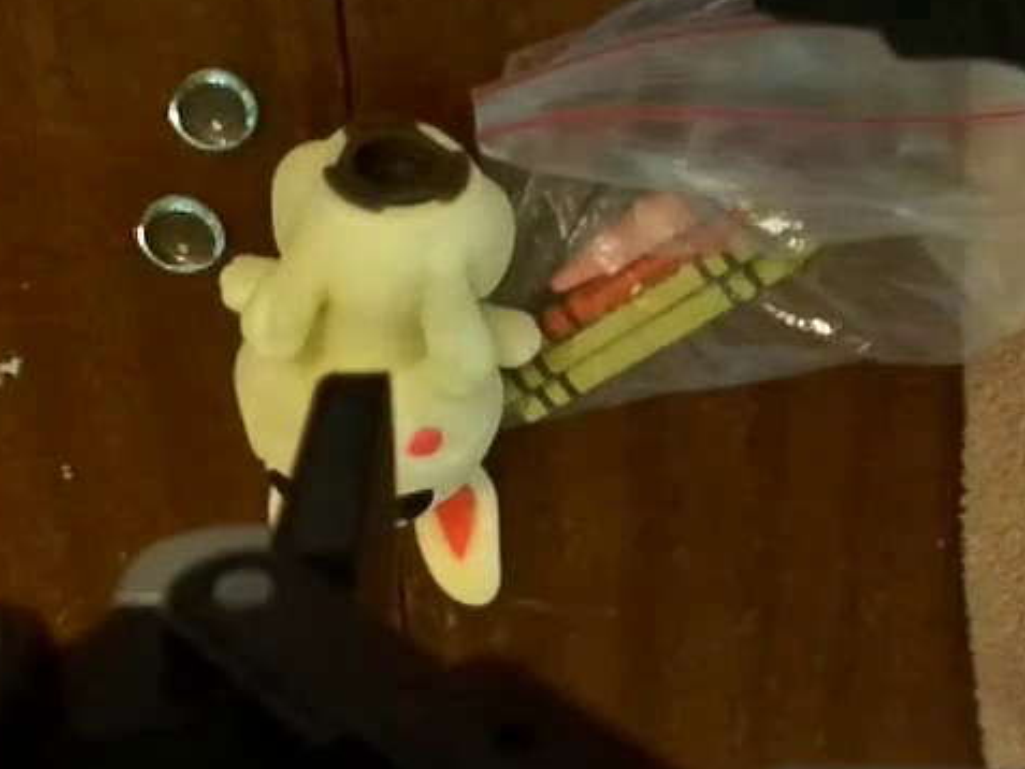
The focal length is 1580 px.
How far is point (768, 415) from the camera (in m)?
0.394
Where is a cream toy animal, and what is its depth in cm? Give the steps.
Pixel: (390, 215)
Opposite edges: (243, 332), (500, 373)
Size in the image = √((500 − 243)² + (373 − 332)²) = 260 px
True size ≈ 5.4 cm
Distance from the camera = focal length × true size / size in the image = 1580 × 5.4 / 260 = 32.8 cm
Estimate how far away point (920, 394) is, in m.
0.390
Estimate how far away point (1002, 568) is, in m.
0.408
